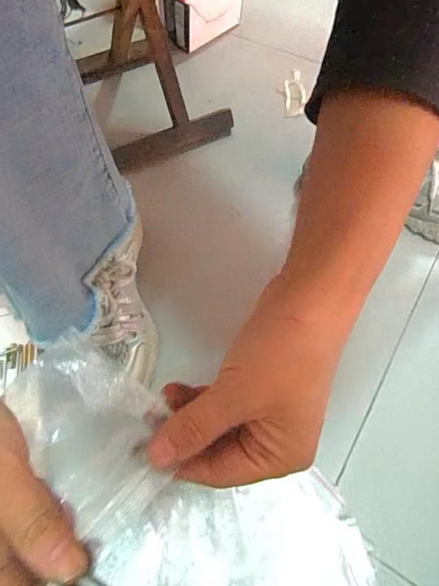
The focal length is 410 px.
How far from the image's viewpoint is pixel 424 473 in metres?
0.409

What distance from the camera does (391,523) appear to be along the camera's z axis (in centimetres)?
38.7

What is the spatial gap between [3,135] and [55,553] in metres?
0.180

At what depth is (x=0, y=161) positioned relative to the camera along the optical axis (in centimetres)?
18.3

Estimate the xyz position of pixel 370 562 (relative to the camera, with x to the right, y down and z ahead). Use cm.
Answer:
(12.1, 21.7, 35.9)

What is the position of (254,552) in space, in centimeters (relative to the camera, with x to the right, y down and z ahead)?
(2.8, 21.6, 36.3)

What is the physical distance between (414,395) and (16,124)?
1.408 feet

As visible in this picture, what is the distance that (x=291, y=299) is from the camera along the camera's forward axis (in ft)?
0.587

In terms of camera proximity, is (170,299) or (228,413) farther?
(170,299)

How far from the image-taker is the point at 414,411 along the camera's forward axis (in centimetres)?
43.2

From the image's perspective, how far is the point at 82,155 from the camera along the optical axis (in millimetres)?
246

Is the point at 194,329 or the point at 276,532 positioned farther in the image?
the point at 194,329

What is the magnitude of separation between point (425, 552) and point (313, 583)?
101 millimetres

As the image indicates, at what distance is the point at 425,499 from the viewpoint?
1.303ft

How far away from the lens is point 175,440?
0.602 feet

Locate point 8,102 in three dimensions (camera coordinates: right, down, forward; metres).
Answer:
(-0.095, -0.086, 0.173)

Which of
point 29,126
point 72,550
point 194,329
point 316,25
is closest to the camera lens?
point 72,550

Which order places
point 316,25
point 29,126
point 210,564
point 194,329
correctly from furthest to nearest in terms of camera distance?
point 316,25, point 194,329, point 210,564, point 29,126

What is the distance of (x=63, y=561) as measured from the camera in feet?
0.544

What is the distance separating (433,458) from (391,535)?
82 millimetres

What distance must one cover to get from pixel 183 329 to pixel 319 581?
0.861 ft

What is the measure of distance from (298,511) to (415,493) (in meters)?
0.113
